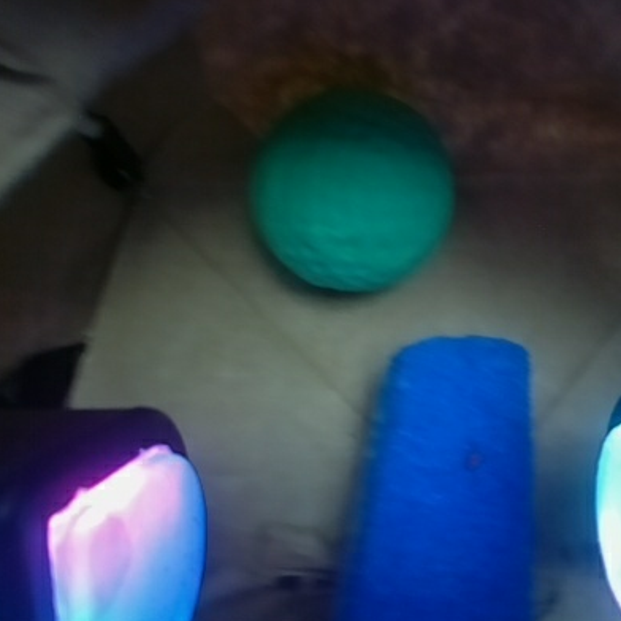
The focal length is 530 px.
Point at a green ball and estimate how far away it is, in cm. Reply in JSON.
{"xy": [352, 189], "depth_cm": 9.2}
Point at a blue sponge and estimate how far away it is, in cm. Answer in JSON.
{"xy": [442, 488], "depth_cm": 7.7}
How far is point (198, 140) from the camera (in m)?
0.121
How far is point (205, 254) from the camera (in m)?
0.119
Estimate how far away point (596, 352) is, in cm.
10.9
